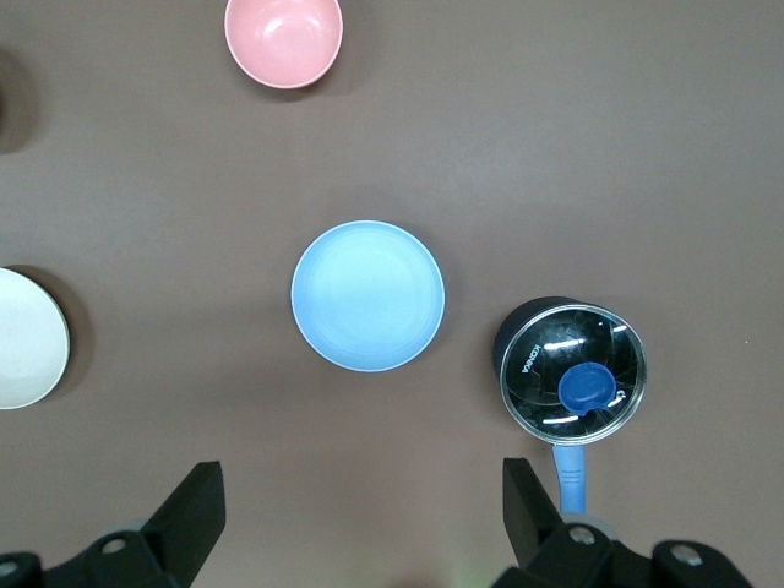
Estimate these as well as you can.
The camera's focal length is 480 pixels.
Ignore everything else; how wide is the pale blue plate located at (369,299) (cm)?
20.0 centimetres
what is distance between the pale pink plate located at (284,42) and the pale blue plate located at (369,299)
(in cm)
34.2 centimetres
